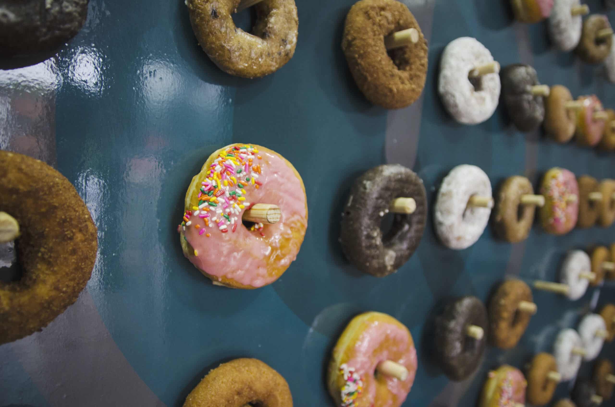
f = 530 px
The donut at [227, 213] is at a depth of 33.3 cm.
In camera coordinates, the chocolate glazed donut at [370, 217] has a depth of 41.5 cm.
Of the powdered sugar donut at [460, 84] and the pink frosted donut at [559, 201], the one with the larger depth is the pink frosted donut.
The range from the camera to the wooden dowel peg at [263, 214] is 33.8 cm.
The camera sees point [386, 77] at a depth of 41.4 cm.
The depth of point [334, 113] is 42.4 cm.
